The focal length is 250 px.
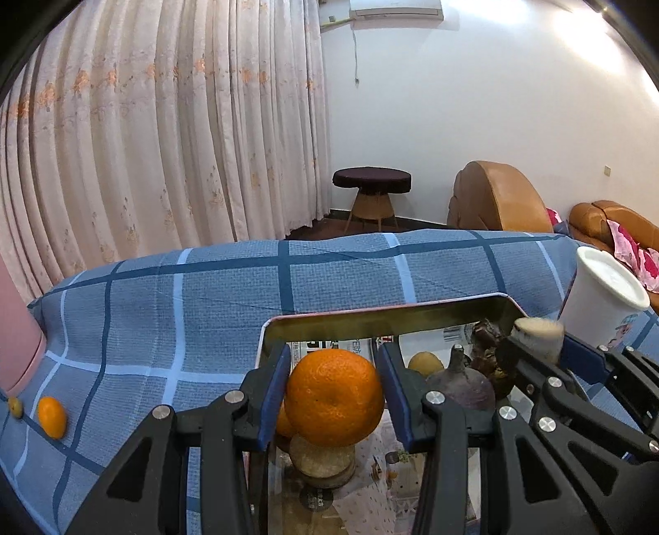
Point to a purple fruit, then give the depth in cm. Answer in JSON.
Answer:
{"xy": [461, 387], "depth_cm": 11.3}

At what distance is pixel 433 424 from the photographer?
65 mm

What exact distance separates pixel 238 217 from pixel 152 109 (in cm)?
80.2

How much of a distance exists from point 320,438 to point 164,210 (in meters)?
1.166

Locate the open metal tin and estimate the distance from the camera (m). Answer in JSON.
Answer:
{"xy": [371, 319], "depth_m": 0.179}

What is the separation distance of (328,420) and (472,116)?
2.415 metres

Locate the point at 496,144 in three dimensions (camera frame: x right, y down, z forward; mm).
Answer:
(1438, -1212, 1608)

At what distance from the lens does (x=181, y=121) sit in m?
0.836

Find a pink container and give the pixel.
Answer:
[17,342]

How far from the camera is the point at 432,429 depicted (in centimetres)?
6.3

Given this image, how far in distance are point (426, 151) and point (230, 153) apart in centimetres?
167.3

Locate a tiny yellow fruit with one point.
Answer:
(15, 408)

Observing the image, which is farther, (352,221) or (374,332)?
(352,221)

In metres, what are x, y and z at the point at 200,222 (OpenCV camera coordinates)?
(-0.674, -0.312, 1.156)

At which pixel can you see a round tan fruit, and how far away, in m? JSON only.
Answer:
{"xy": [323, 457], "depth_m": 0.102}

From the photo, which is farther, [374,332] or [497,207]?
[497,207]

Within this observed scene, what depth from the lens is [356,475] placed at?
0.378 feet

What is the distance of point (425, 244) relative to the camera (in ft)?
0.760

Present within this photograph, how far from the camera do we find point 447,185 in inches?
80.15

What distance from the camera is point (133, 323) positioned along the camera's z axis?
0.637 ft

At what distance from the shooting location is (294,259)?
0.222 m

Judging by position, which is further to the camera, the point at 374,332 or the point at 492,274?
the point at 492,274
